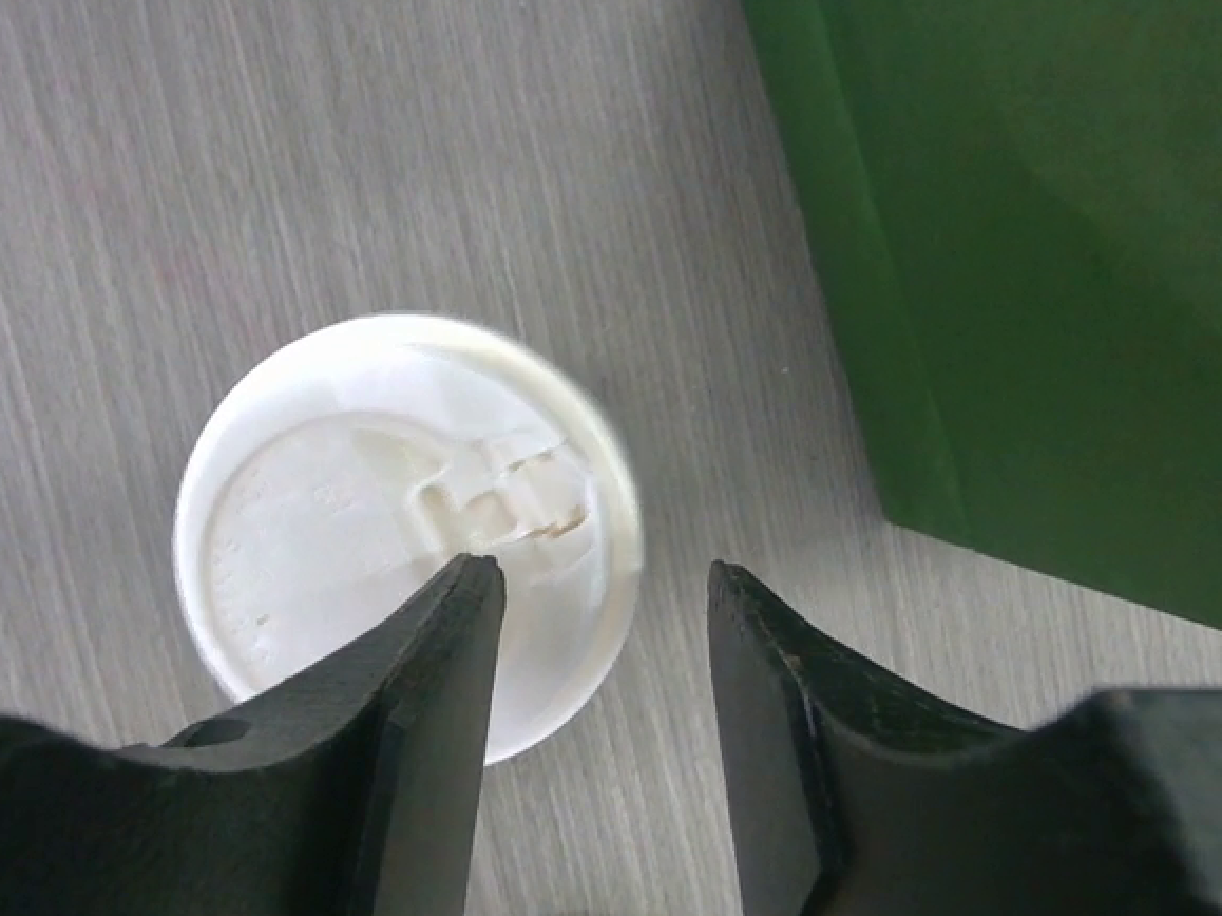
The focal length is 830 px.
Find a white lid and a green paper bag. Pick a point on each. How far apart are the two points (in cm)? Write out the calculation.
White lid: at (395, 444), depth ≈ 15.0 cm
Green paper bag: at (1043, 155), depth ≈ 13.9 cm
Difference across the image ≈ 12.2 cm
Depth difference = 15.0 - 13.9 = 1.1 cm
Total distance = sqrt(difference across the image^2 + depth difference^2) = sqrt(12.2^2 + 1.1^2) = 12.2 cm
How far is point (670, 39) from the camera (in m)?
0.26
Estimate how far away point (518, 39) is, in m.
0.26
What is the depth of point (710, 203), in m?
0.26
